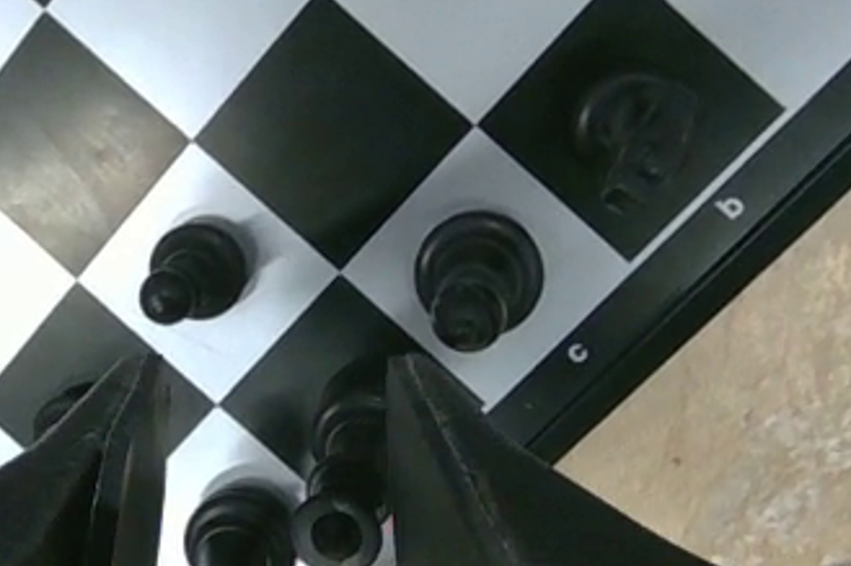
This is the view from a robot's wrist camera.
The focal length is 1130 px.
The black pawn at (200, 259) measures 0.015 m across.
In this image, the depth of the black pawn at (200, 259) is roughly 0.179 m.
